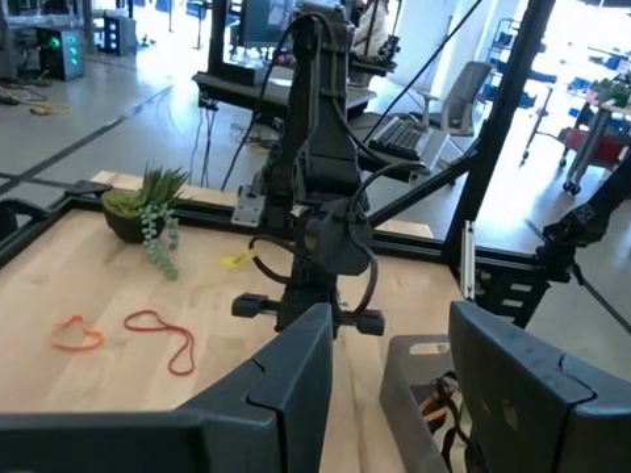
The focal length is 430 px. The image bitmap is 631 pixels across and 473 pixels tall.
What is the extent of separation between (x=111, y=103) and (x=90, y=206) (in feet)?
12.49

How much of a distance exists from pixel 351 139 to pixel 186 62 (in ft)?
18.80

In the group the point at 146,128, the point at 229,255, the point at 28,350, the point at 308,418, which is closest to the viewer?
the point at 308,418

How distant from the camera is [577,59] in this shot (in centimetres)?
444.0

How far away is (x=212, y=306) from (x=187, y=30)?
18.195 ft

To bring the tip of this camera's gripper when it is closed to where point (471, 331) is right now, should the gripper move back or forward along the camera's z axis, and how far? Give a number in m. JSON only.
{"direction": "back", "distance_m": 0.022}

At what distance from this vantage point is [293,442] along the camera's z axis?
0.07m

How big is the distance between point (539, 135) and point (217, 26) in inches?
180.84

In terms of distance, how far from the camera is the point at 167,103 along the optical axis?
4392mm

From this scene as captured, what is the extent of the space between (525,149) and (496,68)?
1.64m

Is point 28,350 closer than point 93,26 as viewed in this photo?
Yes

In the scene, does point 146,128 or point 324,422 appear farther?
point 146,128

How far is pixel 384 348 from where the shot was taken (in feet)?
1.98

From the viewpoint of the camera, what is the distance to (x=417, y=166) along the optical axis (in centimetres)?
114.1

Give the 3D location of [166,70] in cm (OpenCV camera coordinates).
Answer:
(-179.9, -201.7, 532.2)

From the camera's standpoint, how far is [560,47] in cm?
447.4

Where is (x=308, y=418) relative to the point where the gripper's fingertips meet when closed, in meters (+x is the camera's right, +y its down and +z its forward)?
(-0.020, 0.012, -0.034)

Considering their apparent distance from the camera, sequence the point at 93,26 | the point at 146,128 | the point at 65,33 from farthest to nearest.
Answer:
the point at 93,26, the point at 65,33, the point at 146,128

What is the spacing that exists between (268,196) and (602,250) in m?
3.38

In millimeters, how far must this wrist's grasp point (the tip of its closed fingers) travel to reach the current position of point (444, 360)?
460

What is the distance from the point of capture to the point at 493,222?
3240mm

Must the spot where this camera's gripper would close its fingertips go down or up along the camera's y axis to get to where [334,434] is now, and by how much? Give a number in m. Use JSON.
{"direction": "down", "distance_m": 0.199}

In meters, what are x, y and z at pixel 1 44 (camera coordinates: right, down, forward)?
(-2.663, -1.642, 3.842)

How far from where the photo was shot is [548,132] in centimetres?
465.7

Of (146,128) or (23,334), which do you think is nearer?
(23,334)

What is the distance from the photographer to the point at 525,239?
3.05 meters

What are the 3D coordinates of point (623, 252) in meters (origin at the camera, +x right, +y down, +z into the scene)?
(2.515, 0.134, 3.262)
